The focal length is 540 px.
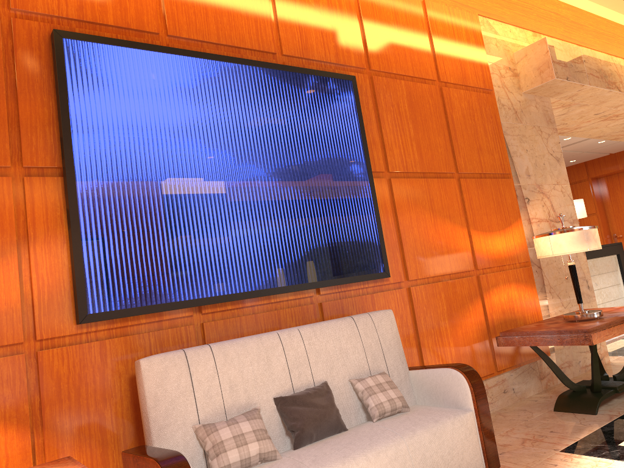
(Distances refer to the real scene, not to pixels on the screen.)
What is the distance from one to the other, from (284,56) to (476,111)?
2.00 metres

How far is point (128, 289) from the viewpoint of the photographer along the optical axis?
8.63ft

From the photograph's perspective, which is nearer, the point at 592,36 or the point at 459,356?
the point at 459,356

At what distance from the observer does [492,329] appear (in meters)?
4.27

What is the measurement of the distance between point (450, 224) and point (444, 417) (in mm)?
1782

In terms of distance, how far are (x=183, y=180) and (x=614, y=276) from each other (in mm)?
8438

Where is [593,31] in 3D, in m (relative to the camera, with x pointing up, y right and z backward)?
(2.22, 3.46, -6.64)

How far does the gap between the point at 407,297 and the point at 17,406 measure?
8.10 feet

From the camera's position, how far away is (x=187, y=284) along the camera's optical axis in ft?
9.22

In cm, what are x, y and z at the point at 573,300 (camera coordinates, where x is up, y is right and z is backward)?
(-84, 248, -513)

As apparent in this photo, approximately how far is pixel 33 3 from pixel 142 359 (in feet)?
6.03

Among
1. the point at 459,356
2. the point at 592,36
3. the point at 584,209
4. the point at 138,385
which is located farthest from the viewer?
the point at 584,209

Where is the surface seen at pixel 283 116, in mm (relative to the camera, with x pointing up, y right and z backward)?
(605, -183, -3415)

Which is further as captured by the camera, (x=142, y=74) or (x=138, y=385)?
(x=142, y=74)

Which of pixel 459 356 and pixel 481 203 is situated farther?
pixel 481 203

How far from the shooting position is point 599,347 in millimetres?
5237

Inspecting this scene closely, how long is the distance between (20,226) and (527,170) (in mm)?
4334

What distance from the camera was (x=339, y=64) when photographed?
153 inches

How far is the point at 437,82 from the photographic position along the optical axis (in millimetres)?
4563

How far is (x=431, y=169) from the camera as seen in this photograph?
13.9ft

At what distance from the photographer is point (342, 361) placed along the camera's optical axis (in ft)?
9.77

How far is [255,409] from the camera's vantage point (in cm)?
254

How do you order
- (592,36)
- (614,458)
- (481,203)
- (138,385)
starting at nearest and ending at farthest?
(138,385) < (614,458) < (481,203) < (592,36)
